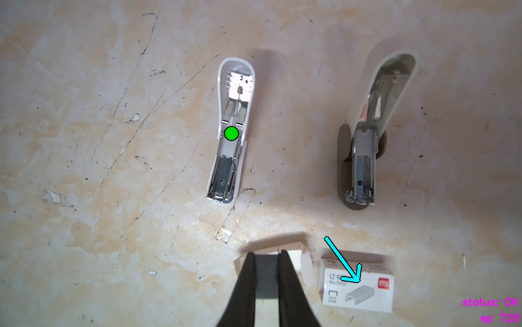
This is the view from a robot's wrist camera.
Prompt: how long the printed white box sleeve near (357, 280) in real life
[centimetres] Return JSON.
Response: {"result_cm": 5.7}

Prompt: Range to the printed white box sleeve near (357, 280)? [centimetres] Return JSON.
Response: {"result_cm": 14.6}

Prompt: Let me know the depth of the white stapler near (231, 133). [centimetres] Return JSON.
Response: {"result_cm": 15.2}

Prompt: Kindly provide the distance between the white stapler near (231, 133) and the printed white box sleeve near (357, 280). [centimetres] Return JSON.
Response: {"result_cm": 15.1}

